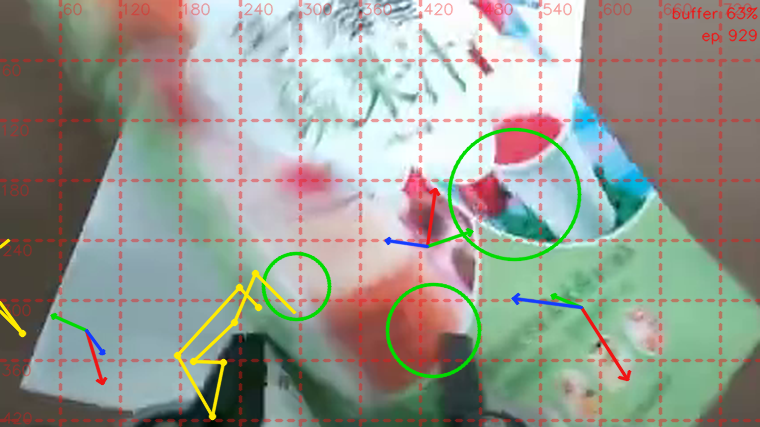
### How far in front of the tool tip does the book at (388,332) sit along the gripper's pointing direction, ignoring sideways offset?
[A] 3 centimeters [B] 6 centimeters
[B]

